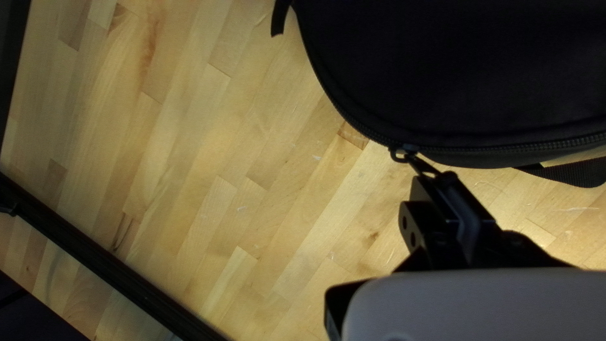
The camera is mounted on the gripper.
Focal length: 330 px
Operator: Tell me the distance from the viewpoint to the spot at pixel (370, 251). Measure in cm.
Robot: approx. 32.1 centimeters
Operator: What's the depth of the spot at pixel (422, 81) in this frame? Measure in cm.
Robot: approx. 17.1 centimeters
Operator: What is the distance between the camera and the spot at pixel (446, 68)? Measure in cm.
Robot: approx. 16.7 centimeters
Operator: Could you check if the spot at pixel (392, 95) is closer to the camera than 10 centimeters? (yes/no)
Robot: no
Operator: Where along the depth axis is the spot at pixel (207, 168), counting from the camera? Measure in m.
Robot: approx. 0.350 meters
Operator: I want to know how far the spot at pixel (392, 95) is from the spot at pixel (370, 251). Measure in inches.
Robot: approx. 7.4 inches
